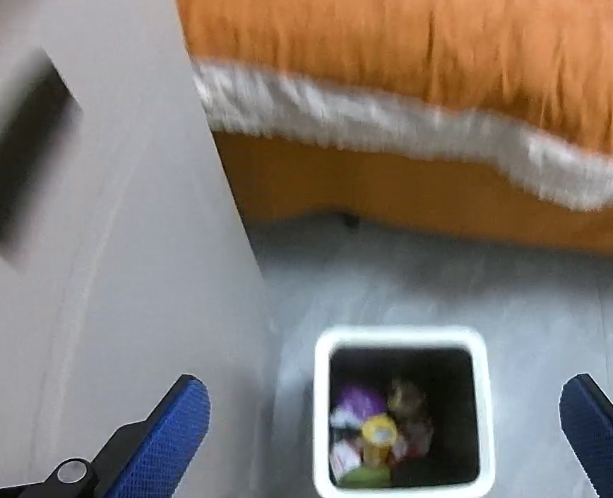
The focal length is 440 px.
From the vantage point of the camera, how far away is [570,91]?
1.416ft

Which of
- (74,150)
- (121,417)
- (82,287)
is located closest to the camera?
(74,150)

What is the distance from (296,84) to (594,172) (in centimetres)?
39.2

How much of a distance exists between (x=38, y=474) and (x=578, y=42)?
67.8 centimetres

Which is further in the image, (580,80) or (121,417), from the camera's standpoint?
(580,80)

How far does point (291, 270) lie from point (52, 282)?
27.82 inches

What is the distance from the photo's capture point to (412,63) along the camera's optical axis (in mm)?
455

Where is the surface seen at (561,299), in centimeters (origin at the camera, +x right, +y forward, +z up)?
(53.6, 80.2, -10.7)

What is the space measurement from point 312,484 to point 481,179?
1.914 ft

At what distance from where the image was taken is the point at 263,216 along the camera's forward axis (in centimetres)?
80.7

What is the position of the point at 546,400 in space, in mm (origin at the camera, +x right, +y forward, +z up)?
(457, 710, -296)

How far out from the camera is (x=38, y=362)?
17.1 centimetres

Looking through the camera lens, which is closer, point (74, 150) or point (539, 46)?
point (74, 150)

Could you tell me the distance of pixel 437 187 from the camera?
636 millimetres

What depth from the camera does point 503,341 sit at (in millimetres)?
776

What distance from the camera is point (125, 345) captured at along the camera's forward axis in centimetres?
26.1

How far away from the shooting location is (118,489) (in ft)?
0.230

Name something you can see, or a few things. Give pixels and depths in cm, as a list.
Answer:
- orange bed (485,3): 47.0 cm
- grey floor (556,356): 74.9 cm
